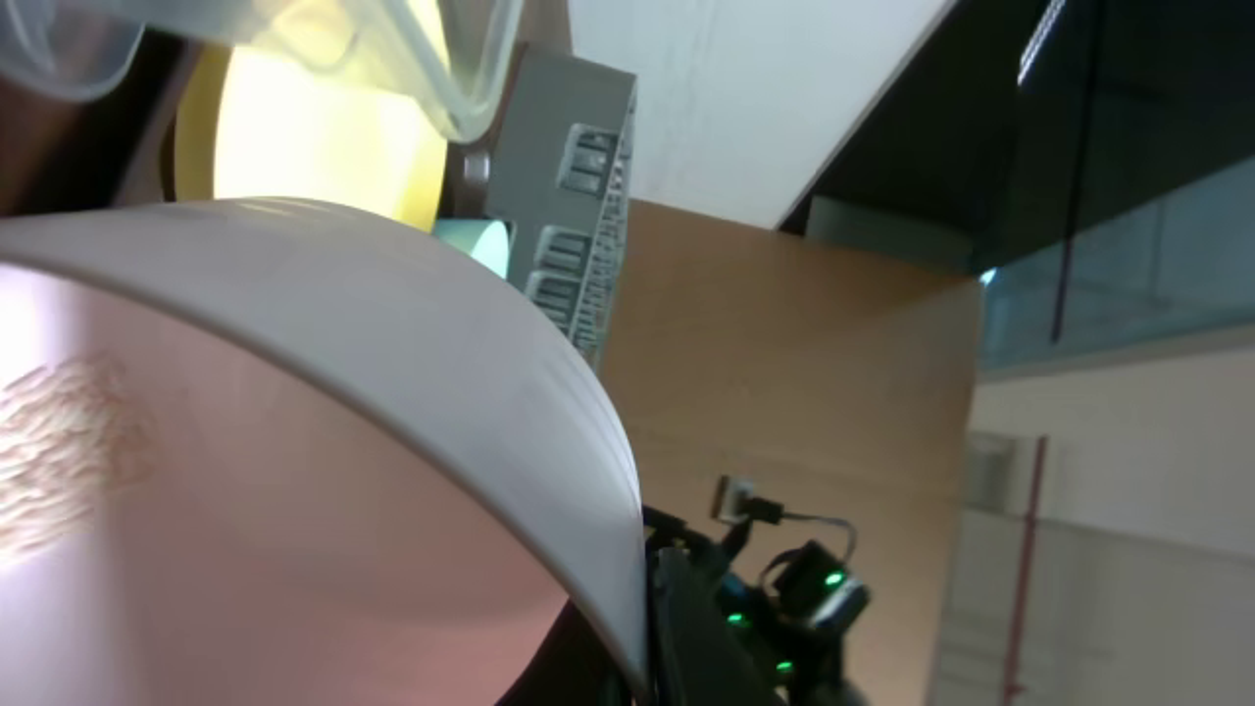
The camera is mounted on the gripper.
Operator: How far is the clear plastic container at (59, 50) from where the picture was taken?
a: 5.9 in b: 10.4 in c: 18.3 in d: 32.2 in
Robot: a
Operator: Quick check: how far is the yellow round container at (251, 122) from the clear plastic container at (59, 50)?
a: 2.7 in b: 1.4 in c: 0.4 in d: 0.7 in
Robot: a
